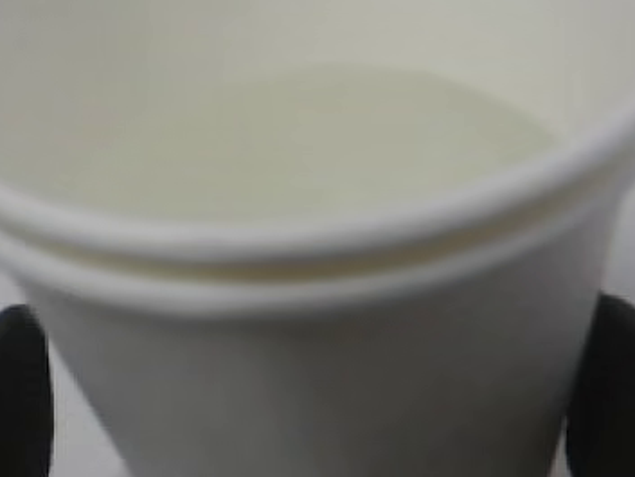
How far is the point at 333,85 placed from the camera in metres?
0.11

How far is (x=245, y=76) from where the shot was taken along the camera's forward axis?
0.360ft

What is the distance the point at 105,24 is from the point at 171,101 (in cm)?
1.2

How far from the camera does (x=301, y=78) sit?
11.2 cm

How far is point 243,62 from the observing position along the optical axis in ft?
0.36

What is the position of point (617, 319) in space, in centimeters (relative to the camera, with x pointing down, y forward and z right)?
(0.9, 10.1, 3.4)

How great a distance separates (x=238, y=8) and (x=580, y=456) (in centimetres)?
6.8

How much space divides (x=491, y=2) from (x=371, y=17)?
15mm

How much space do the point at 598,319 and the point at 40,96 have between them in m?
0.07

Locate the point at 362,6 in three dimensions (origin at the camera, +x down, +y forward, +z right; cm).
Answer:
(-3.0, 11.0, 0.6)

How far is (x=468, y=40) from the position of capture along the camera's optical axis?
109 mm

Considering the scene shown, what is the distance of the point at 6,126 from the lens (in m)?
0.08

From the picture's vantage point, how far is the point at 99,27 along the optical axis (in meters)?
0.10

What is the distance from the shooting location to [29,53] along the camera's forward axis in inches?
3.50

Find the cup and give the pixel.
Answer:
(331, 362)
